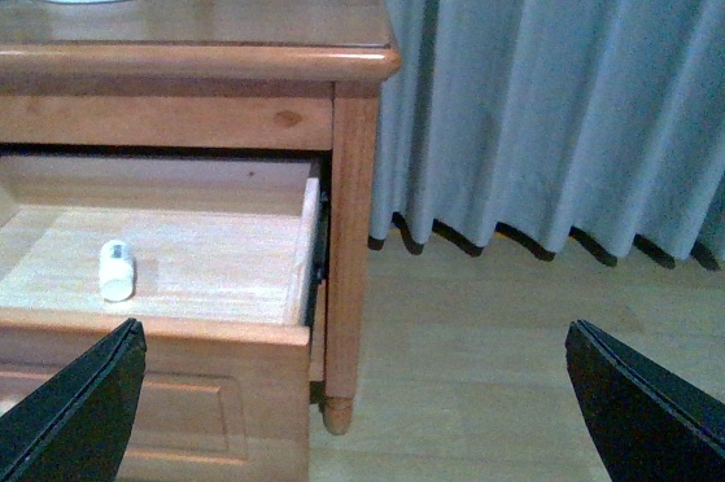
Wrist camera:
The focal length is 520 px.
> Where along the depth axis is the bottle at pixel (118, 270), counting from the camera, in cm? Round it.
Approximately 40 cm
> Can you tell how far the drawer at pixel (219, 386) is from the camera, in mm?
Approximately 305 mm
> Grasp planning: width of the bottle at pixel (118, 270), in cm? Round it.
Approximately 3 cm
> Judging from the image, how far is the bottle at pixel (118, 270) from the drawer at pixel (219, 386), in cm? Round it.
Approximately 15 cm
